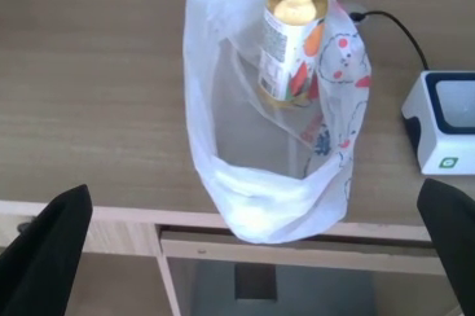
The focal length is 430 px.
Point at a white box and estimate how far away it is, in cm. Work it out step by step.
Position in the image: (462, 134)
Endpoints: (460, 71), (460, 174)
Span in pixels = 174 − 71 = 103 px
True span ≈ 12.0 cm
Depth = focal length × true span ÷ span in pixels = 430 × 12.0 ÷ 103 = 50.1 cm
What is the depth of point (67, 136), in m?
0.54
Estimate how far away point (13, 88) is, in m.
0.59
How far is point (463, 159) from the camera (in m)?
0.48
